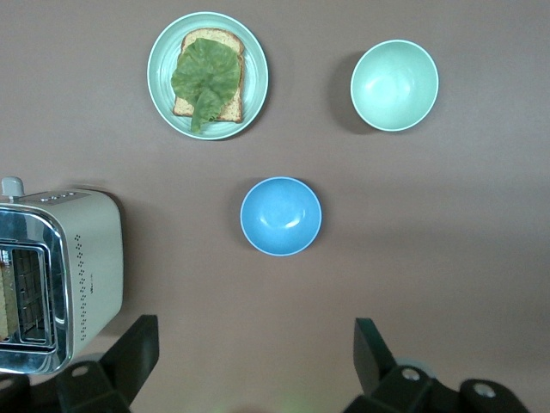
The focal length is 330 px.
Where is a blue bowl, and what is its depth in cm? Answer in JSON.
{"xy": [281, 217], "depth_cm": 60.0}
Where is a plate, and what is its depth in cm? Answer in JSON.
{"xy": [167, 47], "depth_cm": 54.3}
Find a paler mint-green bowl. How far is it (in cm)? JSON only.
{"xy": [394, 77], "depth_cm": 54.6}
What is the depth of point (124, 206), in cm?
61.2
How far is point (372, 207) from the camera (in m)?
0.60
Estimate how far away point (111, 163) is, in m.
0.60
